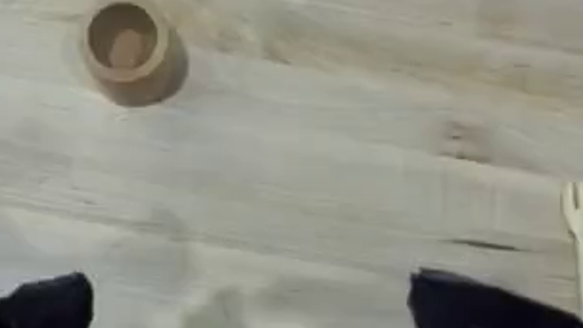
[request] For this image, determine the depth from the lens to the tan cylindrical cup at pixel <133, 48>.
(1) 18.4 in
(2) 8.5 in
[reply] (1)
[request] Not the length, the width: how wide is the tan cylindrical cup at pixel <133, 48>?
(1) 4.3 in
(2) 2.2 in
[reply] (2)
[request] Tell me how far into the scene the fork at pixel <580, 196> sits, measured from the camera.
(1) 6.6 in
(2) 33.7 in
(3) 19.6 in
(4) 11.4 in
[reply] (3)
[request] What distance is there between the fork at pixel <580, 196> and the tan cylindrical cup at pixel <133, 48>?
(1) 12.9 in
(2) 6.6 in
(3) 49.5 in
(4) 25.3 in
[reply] (1)
